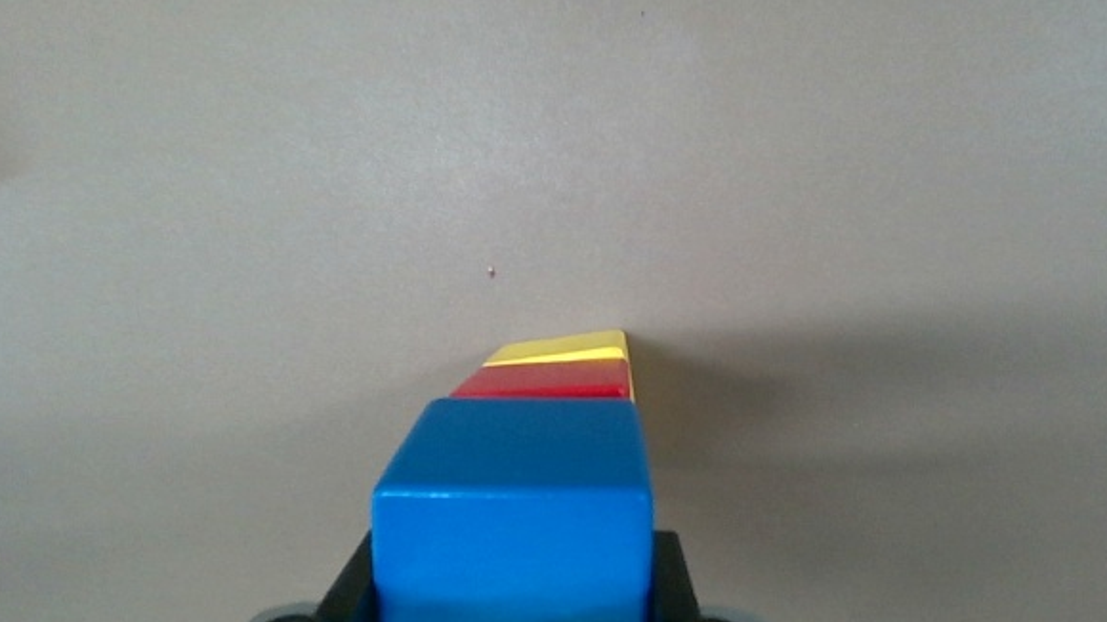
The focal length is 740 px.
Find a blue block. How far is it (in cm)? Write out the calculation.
Position in the image: (514, 502)
Edge pixels: (375, 565), (649, 565)
Apparent size = 649 − 375 = 274 px
Actual size ≈ 4.8 cm
Distance = focal length × actual size ÷ apparent size = 740 × 4.8 ÷ 274 = 13.0 cm
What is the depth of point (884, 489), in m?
0.29
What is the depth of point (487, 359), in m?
0.30
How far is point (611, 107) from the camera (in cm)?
28.4
